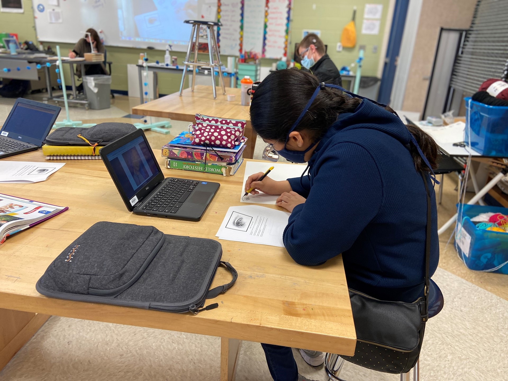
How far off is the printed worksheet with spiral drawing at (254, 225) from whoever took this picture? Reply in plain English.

Estimated at 120.7 cm.

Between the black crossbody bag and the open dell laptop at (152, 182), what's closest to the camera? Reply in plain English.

Going with the black crossbody bag.

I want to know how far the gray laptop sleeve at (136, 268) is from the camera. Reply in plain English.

It's 93.9 cm away.

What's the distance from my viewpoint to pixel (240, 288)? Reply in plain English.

The depth is 97.1 cm.

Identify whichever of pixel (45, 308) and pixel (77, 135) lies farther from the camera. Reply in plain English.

Pixel (77, 135), I'd say.

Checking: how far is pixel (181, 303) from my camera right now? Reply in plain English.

Its depth is about 89.4 cm.

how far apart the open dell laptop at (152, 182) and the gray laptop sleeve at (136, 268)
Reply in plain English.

46.8 cm

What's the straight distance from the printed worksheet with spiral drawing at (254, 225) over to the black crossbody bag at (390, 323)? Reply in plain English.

Straight line: 42.6 cm.

